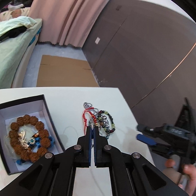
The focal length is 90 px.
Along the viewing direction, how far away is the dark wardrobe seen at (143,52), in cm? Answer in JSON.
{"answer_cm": 61.6}
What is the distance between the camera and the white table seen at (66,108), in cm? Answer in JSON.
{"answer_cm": 22.1}
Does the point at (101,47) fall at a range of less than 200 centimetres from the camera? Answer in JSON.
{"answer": true}
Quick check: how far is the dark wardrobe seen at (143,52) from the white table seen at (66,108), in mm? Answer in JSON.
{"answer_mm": 712}
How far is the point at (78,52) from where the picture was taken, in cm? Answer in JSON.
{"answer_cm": 142.8}
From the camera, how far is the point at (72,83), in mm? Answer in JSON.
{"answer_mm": 910}
